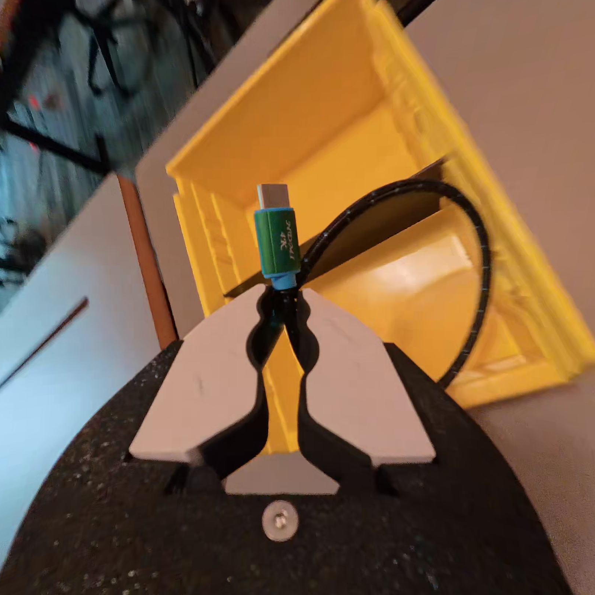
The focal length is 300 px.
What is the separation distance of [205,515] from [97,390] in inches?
20.79

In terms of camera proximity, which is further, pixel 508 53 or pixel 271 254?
pixel 508 53

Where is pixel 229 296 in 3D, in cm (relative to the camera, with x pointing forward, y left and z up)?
(27.4, 6.5, -0.1)

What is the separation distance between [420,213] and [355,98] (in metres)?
0.128

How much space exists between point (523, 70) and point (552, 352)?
0.226 m

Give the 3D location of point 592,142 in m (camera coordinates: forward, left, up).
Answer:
(0.229, -0.206, 0.107)

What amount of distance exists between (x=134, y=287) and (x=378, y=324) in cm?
35.7

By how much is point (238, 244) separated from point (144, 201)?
0.865 feet

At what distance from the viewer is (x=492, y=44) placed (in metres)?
0.269

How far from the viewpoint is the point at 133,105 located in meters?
1.884

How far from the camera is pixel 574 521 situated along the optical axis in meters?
0.202

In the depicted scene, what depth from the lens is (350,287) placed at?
0.299m

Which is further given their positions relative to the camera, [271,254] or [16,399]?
[16,399]

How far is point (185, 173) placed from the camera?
0.307m

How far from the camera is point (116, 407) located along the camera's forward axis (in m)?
0.069

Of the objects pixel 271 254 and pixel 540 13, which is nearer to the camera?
pixel 271 254

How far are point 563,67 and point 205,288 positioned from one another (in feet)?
1.056

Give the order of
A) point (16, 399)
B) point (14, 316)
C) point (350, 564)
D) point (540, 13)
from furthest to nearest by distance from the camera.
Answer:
point (14, 316) → point (16, 399) → point (540, 13) → point (350, 564)

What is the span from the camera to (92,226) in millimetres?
516

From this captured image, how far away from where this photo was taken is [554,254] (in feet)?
0.753

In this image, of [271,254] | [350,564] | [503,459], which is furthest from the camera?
[271,254]

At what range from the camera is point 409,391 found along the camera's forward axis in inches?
3.05

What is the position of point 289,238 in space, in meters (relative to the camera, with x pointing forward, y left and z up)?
(0.125, 0.004, 0.024)
